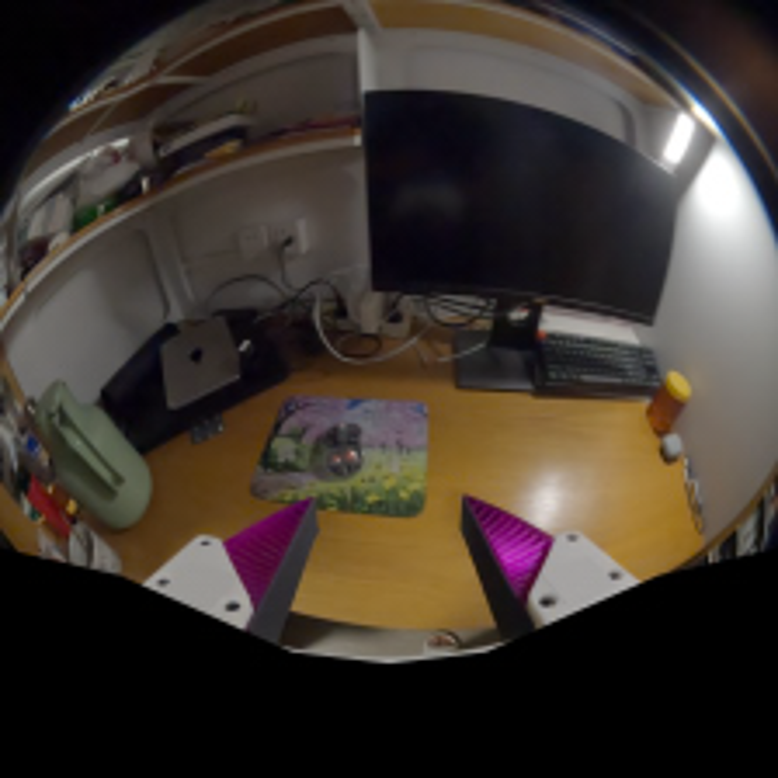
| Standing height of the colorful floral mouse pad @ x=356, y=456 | 0.027 m |
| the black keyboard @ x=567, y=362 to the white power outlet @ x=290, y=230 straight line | 0.674 m |
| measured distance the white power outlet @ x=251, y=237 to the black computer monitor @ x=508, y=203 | 0.589 m |
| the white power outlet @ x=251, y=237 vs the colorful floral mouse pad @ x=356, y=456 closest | The colorful floral mouse pad |
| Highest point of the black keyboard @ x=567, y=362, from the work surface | 0.072 m |
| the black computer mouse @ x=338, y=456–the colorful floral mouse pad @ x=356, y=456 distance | 0.026 m |
